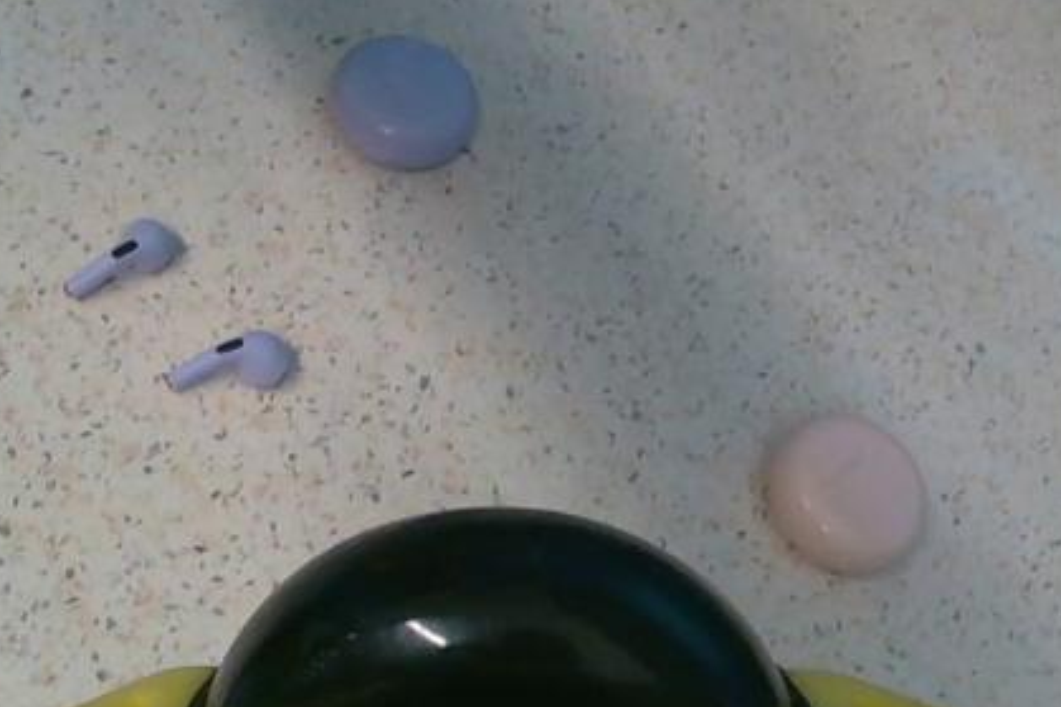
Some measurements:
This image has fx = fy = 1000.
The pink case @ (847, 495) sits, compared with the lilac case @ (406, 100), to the right in the photo.
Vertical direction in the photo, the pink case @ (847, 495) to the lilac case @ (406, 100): up.
